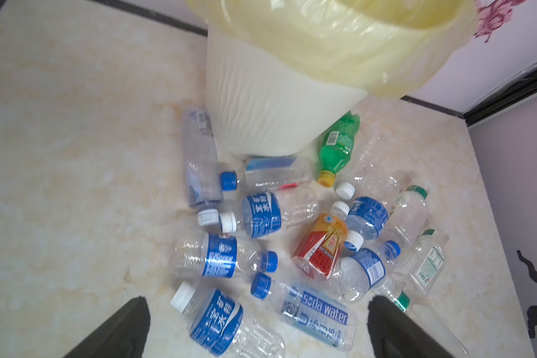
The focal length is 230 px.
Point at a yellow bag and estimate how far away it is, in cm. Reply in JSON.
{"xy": [372, 34], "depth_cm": 18.1}
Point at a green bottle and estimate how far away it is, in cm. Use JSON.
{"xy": [339, 139], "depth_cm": 44.8}
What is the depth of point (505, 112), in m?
0.66
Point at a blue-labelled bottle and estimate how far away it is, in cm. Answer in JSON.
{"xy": [223, 327], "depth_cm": 28.9}
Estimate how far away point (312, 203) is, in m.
0.39
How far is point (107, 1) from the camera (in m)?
0.47
